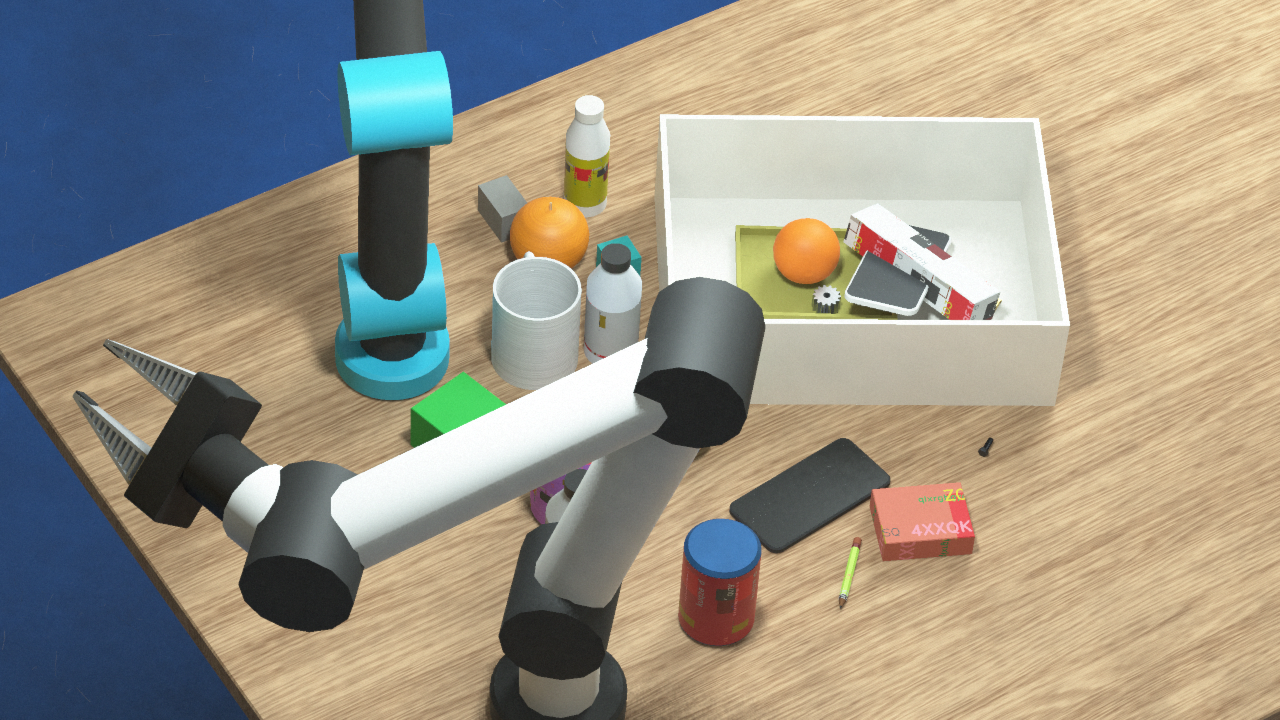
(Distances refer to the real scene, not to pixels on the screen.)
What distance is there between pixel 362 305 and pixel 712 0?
164.6cm

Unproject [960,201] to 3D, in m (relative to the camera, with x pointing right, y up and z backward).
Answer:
(0.344, 0.170, -4.066)

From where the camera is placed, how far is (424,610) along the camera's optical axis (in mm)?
3655

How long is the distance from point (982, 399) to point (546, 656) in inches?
25.52

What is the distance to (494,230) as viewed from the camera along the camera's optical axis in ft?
13.135

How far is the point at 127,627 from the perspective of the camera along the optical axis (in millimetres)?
4490

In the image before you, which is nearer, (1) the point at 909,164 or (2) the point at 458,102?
(1) the point at 909,164

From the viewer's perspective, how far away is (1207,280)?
157.72 inches

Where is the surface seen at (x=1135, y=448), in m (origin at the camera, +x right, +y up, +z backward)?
(0.502, -0.090, -3.839)

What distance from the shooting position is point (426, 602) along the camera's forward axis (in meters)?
3.662

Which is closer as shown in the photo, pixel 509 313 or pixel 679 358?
pixel 679 358

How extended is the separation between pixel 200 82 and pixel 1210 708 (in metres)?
2.027

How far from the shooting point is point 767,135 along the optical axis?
13.080 ft

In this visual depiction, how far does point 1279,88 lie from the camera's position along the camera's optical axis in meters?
4.215

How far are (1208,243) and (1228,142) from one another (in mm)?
162

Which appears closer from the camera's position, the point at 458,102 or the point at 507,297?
the point at 507,297

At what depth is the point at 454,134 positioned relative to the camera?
4.106m
